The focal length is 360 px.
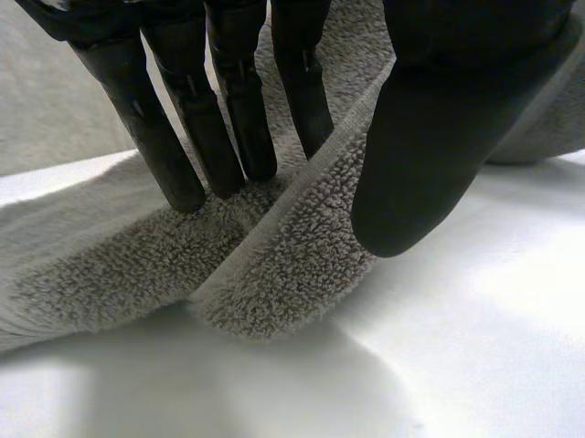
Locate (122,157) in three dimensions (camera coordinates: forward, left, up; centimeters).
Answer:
(56.4, 26.9, 10.3)

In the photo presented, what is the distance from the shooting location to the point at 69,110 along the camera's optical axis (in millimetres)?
542

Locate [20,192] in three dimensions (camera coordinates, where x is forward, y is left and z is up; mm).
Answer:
(438, 336, 37)

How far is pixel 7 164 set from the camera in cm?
51.7

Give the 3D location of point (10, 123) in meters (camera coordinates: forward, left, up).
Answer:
(0.506, 0.403, 0.141)

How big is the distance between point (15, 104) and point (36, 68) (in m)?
0.06

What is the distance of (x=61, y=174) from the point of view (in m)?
0.50

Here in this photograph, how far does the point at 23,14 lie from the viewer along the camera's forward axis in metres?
0.48

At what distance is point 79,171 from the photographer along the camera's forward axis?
1.671 feet

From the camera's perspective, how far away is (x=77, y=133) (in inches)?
21.86

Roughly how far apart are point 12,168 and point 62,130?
0.09m

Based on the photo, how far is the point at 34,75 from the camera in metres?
0.51

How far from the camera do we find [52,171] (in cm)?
52.1

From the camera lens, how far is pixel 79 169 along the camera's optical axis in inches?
20.45
